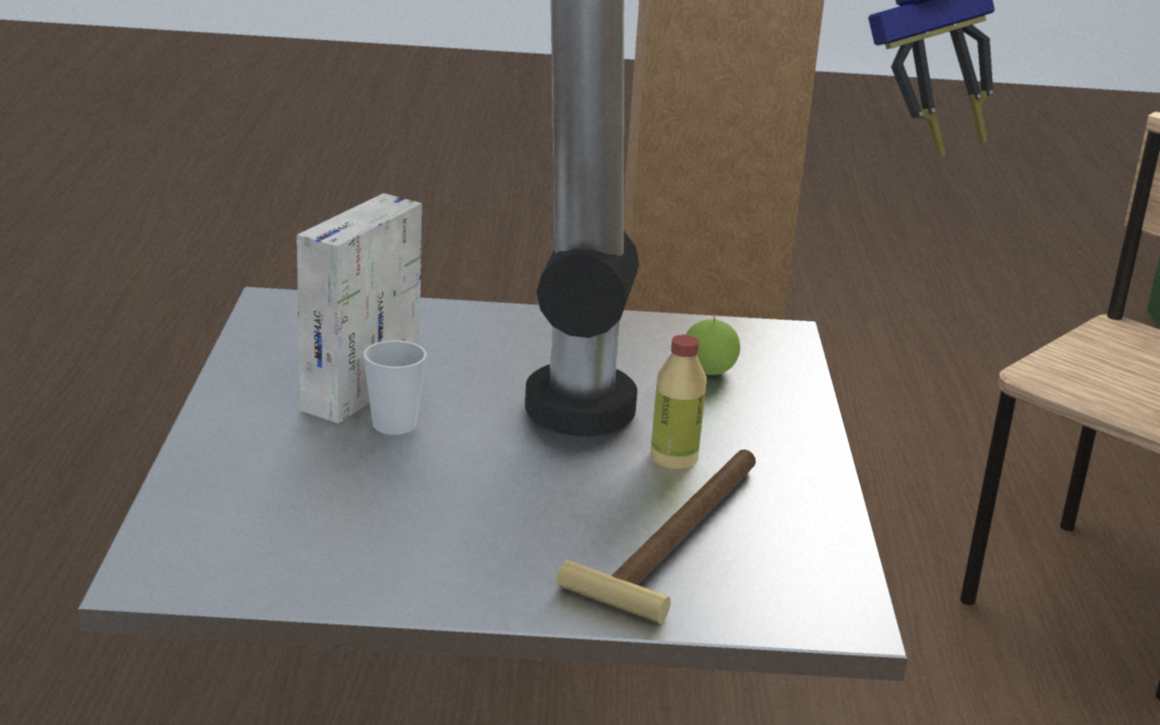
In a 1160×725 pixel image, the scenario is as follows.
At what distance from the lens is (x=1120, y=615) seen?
9.604 ft

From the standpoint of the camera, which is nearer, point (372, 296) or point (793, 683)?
point (372, 296)

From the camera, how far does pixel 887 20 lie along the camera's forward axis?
163.7 cm

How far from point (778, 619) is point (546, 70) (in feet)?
15.032

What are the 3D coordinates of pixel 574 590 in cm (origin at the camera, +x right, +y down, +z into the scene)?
(-0.6, 22.0, 155.2)

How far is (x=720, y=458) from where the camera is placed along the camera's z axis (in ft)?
5.971

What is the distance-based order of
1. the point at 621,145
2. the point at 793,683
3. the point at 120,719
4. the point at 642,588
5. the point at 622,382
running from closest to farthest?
1. the point at 642,588
2. the point at 621,145
3. the point at 622,382
4. the point at 120,719
5. the point at 793,683

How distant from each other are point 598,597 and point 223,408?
56.1 cm

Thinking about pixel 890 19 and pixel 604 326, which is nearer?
pixel 890 19

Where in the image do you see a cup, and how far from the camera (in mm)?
[394,384], 1787 mm

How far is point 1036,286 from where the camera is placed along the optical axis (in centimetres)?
431.7

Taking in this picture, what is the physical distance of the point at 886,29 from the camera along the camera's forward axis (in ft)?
5.372

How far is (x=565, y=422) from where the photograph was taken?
1.839 m

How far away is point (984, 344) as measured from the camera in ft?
12.992

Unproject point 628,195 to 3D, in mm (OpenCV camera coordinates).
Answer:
(90, -312, 2996)

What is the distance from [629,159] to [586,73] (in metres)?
1.388

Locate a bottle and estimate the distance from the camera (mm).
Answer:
(679,406), 1758 mm

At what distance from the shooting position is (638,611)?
1.520m

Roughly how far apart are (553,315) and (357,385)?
0.809 ft
